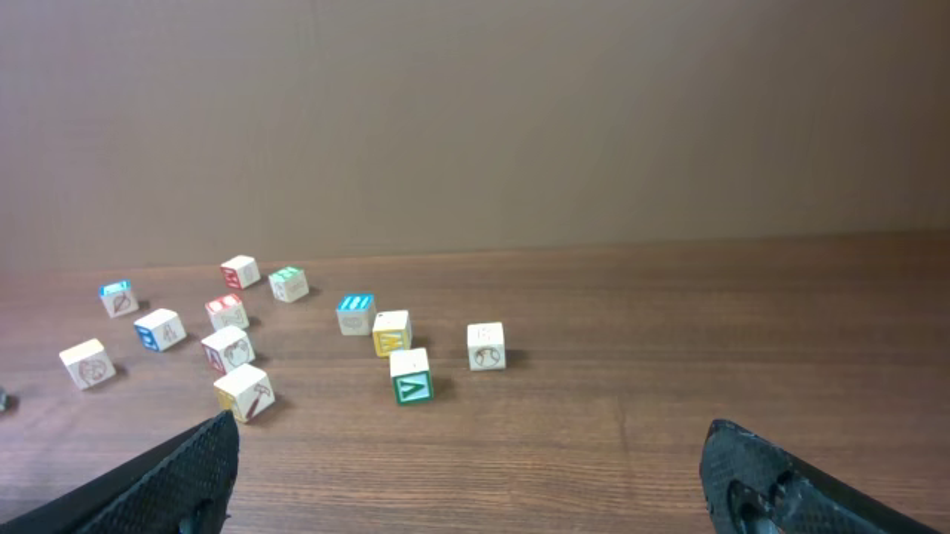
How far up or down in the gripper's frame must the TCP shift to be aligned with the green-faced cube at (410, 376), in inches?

6.3in down

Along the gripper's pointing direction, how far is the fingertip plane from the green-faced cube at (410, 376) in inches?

9.0in

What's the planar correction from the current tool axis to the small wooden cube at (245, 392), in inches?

6.9in to the left, then 6.7in down

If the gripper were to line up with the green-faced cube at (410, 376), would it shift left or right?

left

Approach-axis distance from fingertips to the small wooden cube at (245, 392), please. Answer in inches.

8.7in

